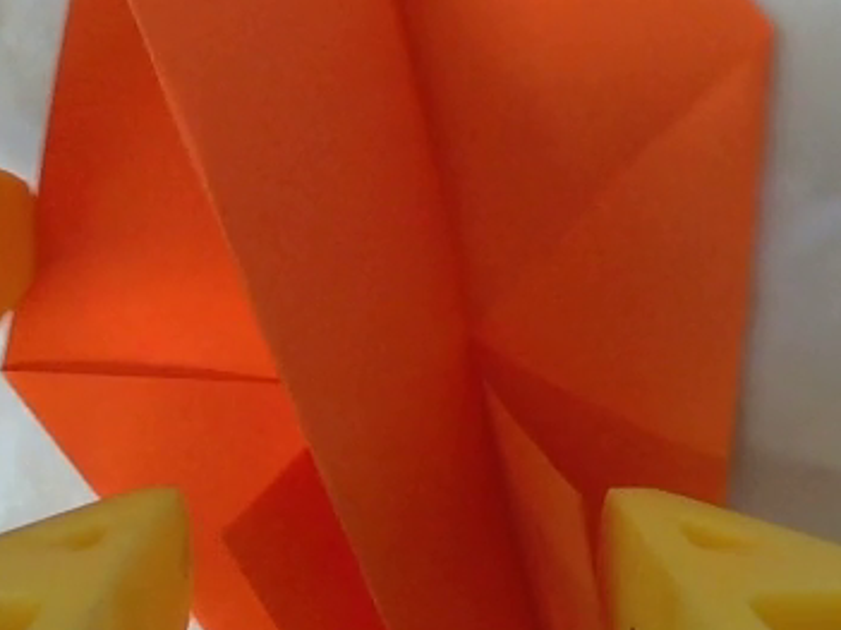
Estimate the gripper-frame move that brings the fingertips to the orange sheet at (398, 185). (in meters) right: 0.00 meters, then up: 0.02 meters, then forward: 0.04 meters
